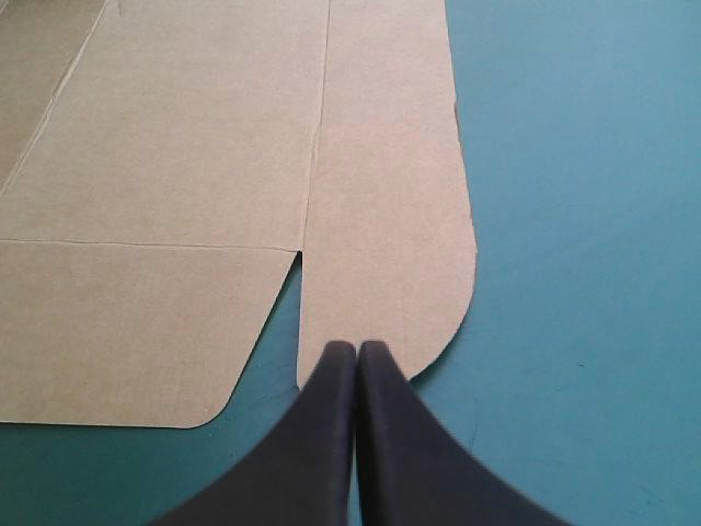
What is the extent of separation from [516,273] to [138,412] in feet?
0.669

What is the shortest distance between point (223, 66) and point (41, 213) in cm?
16.2

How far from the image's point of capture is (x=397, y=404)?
9.0cm

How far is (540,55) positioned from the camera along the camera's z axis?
0.409 meters

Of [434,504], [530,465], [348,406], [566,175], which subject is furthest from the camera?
[566,175]

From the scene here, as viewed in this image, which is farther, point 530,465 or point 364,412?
point 530,465

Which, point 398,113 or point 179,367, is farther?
point 398,113

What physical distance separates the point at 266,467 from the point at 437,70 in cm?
36.4

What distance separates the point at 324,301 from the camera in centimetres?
28.6

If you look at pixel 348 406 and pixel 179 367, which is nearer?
pixel 348 406

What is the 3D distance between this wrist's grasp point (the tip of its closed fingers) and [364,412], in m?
0.026

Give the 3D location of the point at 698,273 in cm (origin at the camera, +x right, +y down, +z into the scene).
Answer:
(19.0, 2.0, 29.7)

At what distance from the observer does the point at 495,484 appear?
69 mm

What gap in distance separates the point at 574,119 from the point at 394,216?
0.494 ft

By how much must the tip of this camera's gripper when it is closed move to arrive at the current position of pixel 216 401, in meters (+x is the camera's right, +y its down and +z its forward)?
(-0.064, 0.045, 0.134)

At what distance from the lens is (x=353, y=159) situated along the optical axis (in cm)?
34.5

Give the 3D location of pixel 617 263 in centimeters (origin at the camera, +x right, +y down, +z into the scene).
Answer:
(14.8, 1.4, 30.1)

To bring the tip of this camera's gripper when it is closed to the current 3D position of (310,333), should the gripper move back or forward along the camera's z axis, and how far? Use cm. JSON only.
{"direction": "forward", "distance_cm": 15.3}

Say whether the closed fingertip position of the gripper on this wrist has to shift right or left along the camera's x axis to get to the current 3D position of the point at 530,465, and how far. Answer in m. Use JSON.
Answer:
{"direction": "right", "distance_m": 0.079}

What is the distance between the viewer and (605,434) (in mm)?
248

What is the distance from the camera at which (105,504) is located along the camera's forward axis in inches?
9.13

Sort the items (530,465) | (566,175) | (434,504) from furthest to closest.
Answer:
1. (566,175)
2. (530,465)
3. (434,504)

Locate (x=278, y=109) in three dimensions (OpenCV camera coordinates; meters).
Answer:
(-0.048, -0.088, 0.370)

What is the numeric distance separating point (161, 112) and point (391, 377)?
1.043 ft

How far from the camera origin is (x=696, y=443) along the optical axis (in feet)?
0.807

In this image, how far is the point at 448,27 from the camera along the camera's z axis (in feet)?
1.406

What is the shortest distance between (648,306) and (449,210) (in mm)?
116
